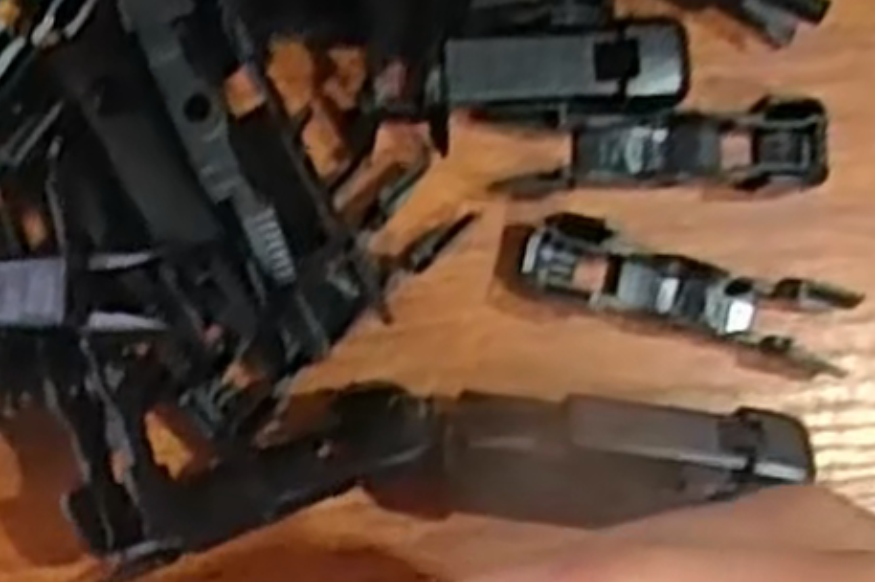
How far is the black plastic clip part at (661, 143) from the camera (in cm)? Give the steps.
Opposite edges: (491, 186), (825, 179)
Real size ≈ 5.5 cm
Apparent size = √((825 − 491)² + (186 − 179)²) = 334 px
Focal length ≈ 1500 px
Depth = focal length × real size ÷ apparent size = 1500 × 5.5 ÷ 334 = 24.7 cm
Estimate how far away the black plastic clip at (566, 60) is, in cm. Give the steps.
Opposite edges: (443, 73), (689, 62)
Real size ≈ 4.0 cm
Apparent size = √((689 − 443)² + (73 − 62)²) = 246 px
Depth = focal length × real size ÷ apparent size = 1500 × 4.0 ÷ 246 = 24.4 cm
